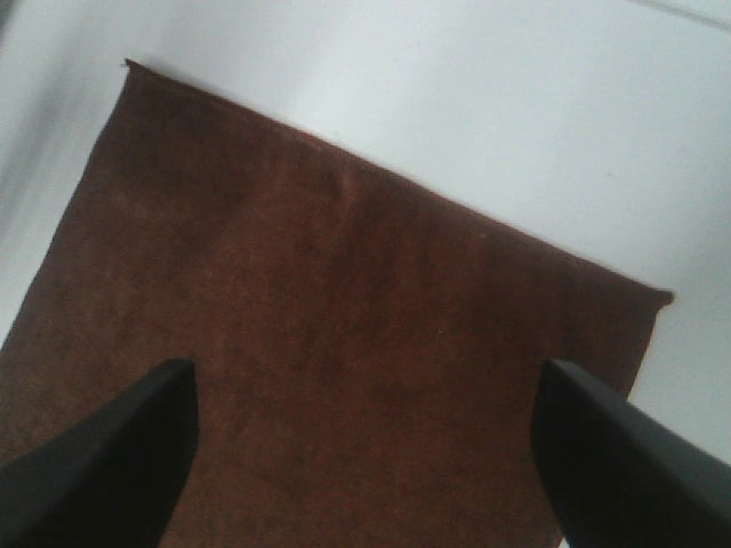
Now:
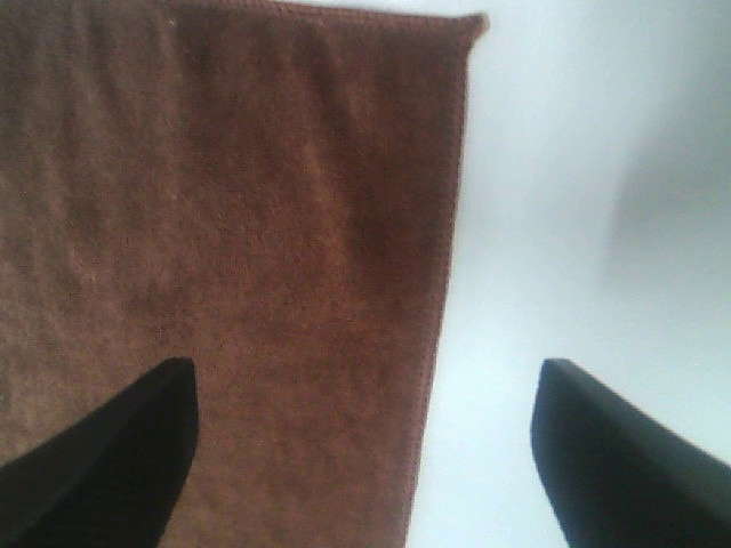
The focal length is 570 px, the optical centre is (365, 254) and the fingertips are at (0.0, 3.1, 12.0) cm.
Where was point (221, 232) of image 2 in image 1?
[462, 363]
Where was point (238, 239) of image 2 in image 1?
[473, 371]
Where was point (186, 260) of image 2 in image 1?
[430, 374]
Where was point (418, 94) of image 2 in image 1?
[623, 323]
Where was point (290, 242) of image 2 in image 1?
[510, 385]
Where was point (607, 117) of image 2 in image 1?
out of view
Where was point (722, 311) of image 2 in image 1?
out of view
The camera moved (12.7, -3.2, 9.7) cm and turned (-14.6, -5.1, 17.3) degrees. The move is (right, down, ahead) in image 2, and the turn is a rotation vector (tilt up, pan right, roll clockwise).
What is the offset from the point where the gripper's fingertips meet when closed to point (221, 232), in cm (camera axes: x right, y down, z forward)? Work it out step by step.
Match in image 1: (462, 363)
Lens distortion: small
Corrected for the turn = (462, 363) rotated by (14.6, 5.1, -17.3) degrees = (520, 177)
Parallax in x = 520 - 221 = 299 px
Pixels from centre = 520 - 365 = 155 px
Depth = (focal length * move right - pixels from centre * move ahead) / parallax = (570 * 12.7 - 155 * 9.7) / 299 = (7239 - 1503.5) / 299 = 5735.5 / 299 = 19.2 cm
Right of the camera = (x - centre x) * depth / focal length = (221 - 365) * 19.2 / 570 = -4.9 cm
Down from the camera = (y - centre y) * depth / focal length = (232 - 254) * 19.2 / 570 = -0.7 cm
Offset = (right, down, depth) - fingertips = (-4.9, -0.7, 19.2) - (0.0, 3.1, 12.0) = (-4.9, -3.8, 7.2) cm
Would the fingertips close on that exact spot? no
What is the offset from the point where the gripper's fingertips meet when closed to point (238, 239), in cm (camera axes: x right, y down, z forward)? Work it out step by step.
Match in image 1: (473, 371)
Lens distortion: small
Corrected for the turn = (473, 371) rotated by (14.6, 5.1, -17.3) degrees = (533, 182)
Parallax in x = 533 - 238 = 295 px
Pixels from centre = 533 - 365 = 168 px
Depth = (focal length * move right - pixels from centre * move ahead) / parallax = (570 * 12.7 - 168 * 9.7) / 295 = (7239 - 1629.6) / 295 = 5609.4 / 295 = 19.0 cm
Right of the camera = (x - centre x) * depth / focal length = (238 - 365) * 19.0 / 570 = -4.2 cm
Down from the camera = (y - centre y) * depth / focal length = (239 - 254) * 19.0 / 570 = -0.5 cm
Offset = (right, down, depth) - fingertips = (-4.2, -0.5, 19.0) - (0.0, 3.1, 12.0) = (-4.2, -3.6, 7.0) cm
Would the fingertips close on that exact spot? no
